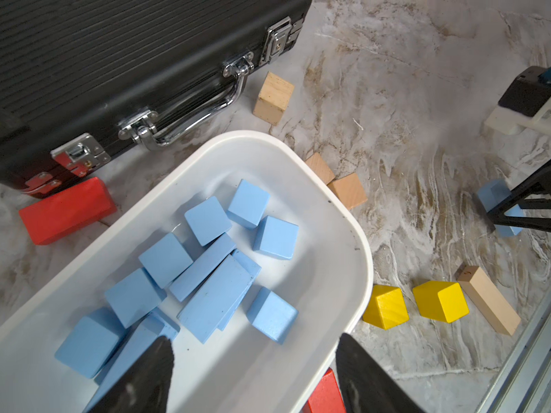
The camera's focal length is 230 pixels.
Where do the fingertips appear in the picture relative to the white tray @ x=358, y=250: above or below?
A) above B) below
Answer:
B)
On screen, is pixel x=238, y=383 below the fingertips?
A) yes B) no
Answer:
A)
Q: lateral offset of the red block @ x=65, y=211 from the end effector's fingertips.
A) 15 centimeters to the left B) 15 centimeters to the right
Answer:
A)
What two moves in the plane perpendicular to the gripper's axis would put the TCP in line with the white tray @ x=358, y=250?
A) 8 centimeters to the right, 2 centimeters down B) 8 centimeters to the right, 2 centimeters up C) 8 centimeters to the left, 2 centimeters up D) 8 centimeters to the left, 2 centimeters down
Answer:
A)
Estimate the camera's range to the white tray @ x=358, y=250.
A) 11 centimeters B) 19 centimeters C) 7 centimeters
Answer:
B)
